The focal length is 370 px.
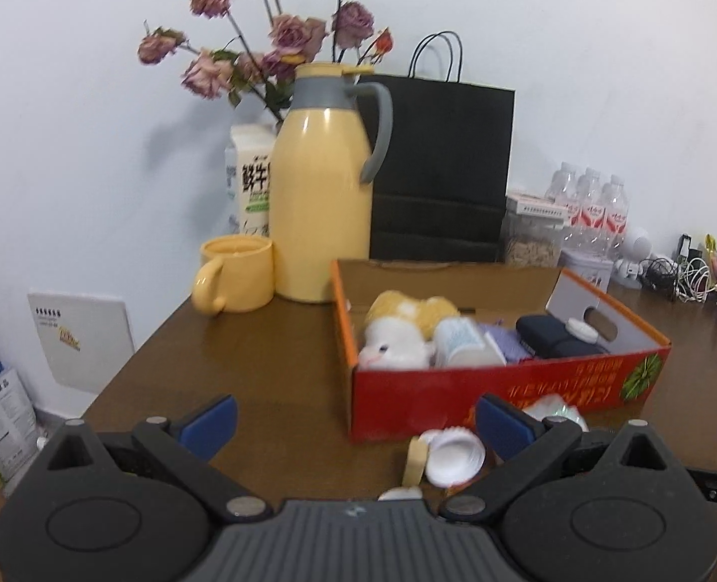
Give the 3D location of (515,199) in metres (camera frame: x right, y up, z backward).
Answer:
(0.243, 0.144, -0.538)

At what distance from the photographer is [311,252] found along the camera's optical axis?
466mm

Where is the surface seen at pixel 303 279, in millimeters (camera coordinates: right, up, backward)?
(-71, 15, -479)

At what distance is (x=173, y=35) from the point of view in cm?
43.9

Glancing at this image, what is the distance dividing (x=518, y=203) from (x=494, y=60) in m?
0.307

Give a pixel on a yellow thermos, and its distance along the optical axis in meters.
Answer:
(324, 196), 0.443 meters

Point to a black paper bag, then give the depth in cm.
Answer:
(440, 171), 56.7 cm

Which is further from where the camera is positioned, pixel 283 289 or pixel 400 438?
pixel 283 289

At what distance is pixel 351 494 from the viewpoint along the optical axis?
22.2 centimetres

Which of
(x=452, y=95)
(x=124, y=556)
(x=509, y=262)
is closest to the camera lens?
(x=124, y=556)

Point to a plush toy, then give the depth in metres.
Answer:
(400,331), 0.328 metres

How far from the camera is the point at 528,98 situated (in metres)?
0.601

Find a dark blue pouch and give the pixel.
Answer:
[555, 336]

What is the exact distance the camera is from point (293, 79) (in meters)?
0.454

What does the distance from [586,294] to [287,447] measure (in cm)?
40.3

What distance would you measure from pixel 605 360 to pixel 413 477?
18.7 cm

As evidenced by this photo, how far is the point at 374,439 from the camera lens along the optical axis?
26.4 cm

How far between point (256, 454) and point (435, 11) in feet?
2.432

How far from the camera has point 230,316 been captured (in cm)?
44.7

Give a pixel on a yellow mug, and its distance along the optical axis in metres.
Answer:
(237, 273), 0.437 metres

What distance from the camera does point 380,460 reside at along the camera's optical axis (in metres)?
0.251

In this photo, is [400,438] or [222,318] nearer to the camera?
[400,438]

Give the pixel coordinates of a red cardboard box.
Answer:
[505, 389]
